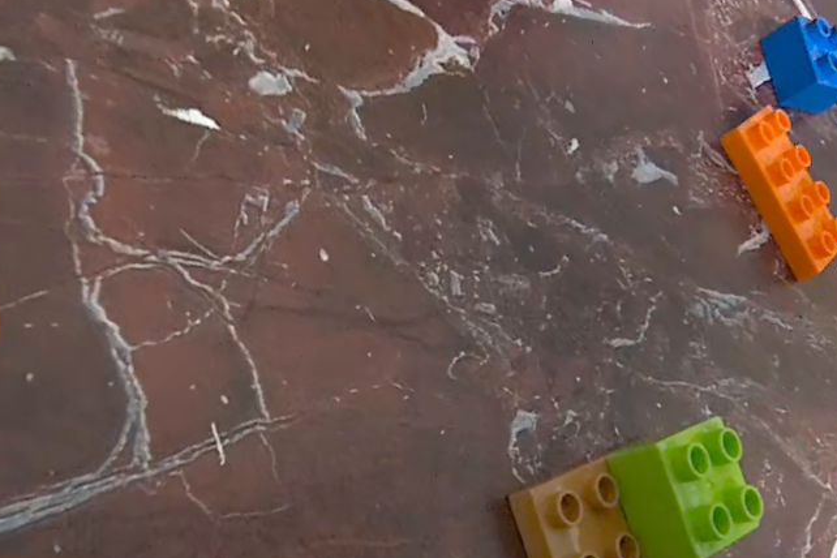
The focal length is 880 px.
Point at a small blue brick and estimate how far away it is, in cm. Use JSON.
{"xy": [811, 72], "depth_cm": 38.0}
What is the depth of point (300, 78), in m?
0.25
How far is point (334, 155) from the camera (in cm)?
24.7
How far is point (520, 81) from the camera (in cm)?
30.0
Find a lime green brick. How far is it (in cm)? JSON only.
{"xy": [689, 496], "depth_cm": 24.1}
